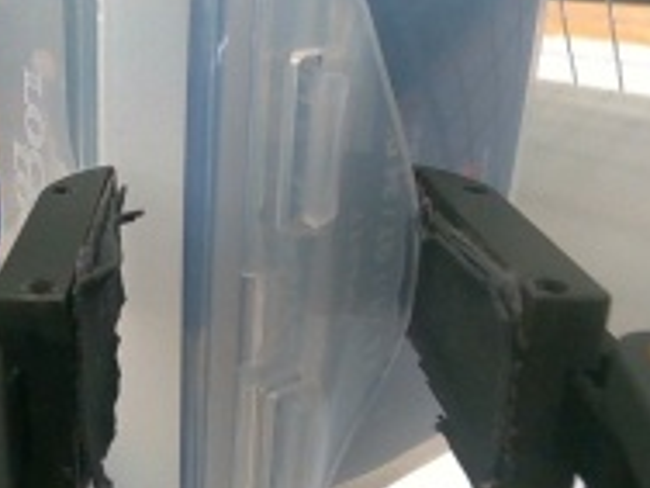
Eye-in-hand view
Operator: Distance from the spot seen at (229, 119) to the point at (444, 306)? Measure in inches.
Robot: about 1.3 inches
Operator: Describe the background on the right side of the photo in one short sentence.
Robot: There is a pale grey surface, with a bright patch, an orange-brown area and thin dark lines near the top corner.
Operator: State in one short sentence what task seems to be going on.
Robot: The gripper seems to be lining up to grasp a clear plastic item positioned between its open jaws.
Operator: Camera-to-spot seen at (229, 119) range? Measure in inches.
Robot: about 3.1 inches
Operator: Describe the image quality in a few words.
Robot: Blurry and low-resolution, with overexposed bright patches.
